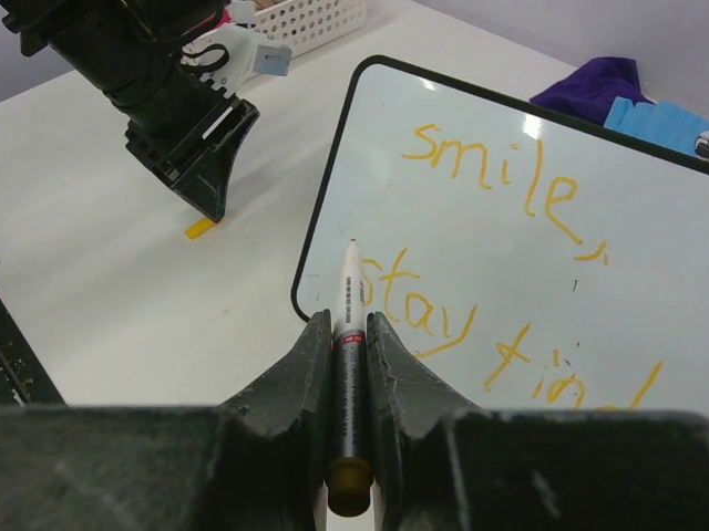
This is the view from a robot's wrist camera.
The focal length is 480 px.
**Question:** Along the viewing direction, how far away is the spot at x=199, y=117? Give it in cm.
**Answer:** 38.5 cm.

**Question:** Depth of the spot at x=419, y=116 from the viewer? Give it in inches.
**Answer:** 12.2 in.

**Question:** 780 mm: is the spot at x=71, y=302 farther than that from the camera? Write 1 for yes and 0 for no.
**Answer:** 0

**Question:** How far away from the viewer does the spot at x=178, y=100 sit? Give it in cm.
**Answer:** 36.6 cm.

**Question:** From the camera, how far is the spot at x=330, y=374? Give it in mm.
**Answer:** 114 mm.

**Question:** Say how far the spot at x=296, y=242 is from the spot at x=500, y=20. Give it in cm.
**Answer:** 48.1 cm.

